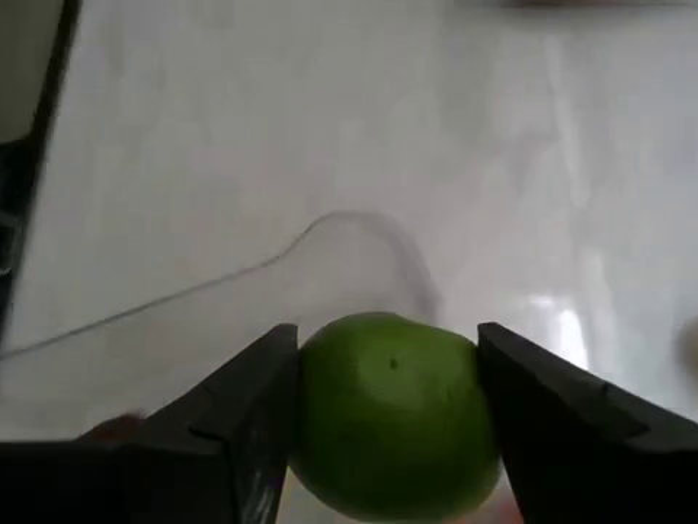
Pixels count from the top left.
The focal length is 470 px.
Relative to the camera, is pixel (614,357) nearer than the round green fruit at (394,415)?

No

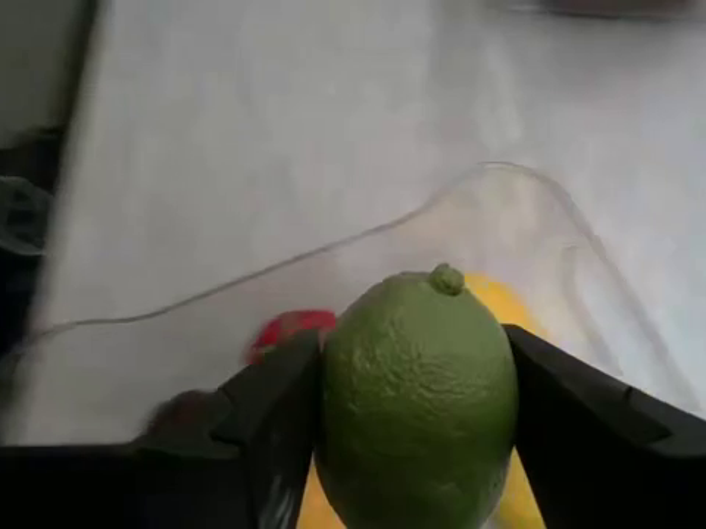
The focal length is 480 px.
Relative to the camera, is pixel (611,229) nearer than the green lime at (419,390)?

No

